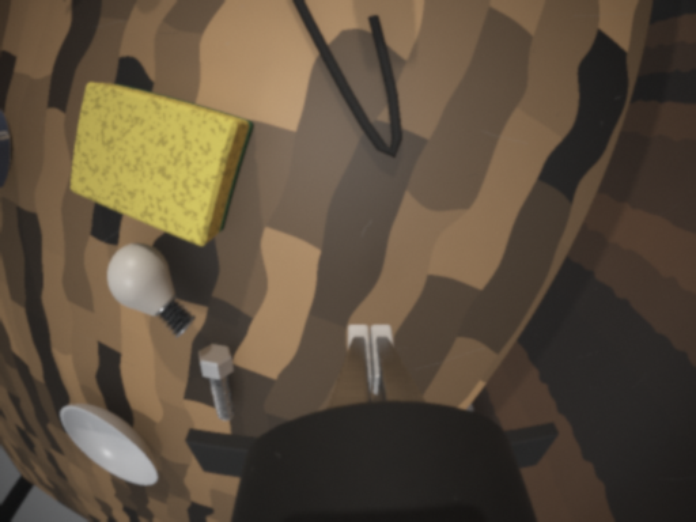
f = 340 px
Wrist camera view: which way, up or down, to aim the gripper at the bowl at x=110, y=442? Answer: down
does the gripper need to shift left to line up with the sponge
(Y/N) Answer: Y
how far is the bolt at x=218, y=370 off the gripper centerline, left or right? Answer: left by 8.2 centimeters
